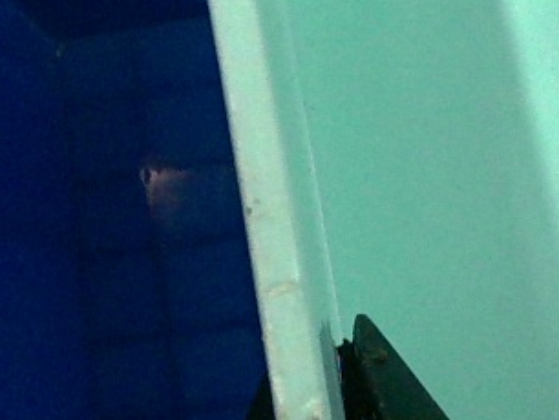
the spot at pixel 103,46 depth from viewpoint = 272 mm
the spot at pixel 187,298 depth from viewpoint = 259 mm
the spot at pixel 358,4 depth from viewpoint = 165 mm
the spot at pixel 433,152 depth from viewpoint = 160 mm
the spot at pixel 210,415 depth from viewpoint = 253 mm
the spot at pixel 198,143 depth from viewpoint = 267 mm
